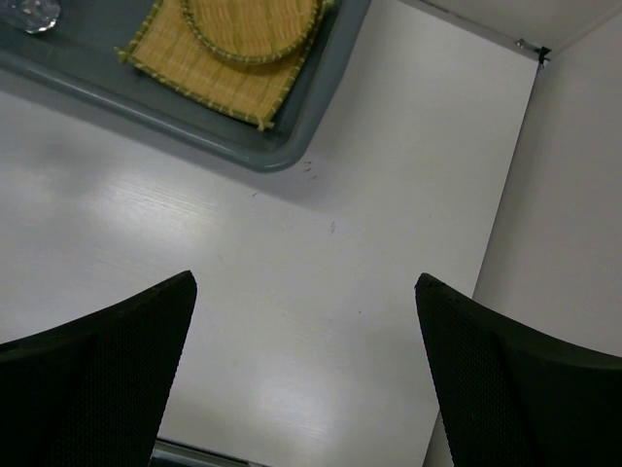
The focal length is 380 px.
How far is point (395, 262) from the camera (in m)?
0.55
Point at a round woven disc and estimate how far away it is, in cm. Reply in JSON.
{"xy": [247, 31], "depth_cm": 50.1}
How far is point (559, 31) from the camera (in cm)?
57.1
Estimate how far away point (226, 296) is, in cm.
51.5
